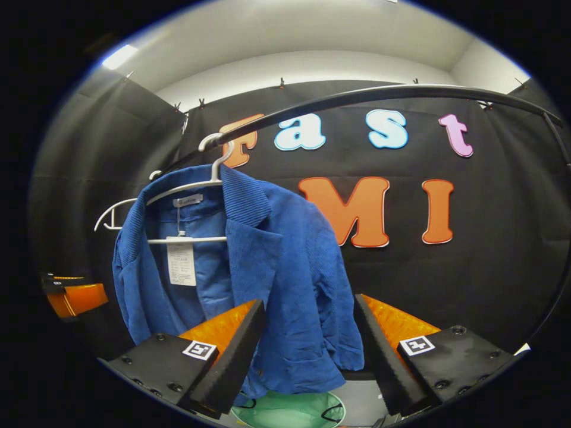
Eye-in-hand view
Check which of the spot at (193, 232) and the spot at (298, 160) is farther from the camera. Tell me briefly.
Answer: The farther one is the spot at (298, 160).
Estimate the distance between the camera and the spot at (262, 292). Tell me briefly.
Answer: 26.6 centimeters.
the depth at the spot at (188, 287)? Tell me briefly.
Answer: It's 28.7 centimeters away.
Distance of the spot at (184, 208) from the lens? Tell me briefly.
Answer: Looks like 29.3 centimeters.
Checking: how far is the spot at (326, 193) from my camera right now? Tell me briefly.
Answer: Estimated at 76.1 centimeters.
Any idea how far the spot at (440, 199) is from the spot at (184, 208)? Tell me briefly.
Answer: They're about 90.6 centimeters apart.
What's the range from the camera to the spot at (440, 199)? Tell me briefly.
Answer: The spot at (440, 199) sits about 62.1 centimeters away.
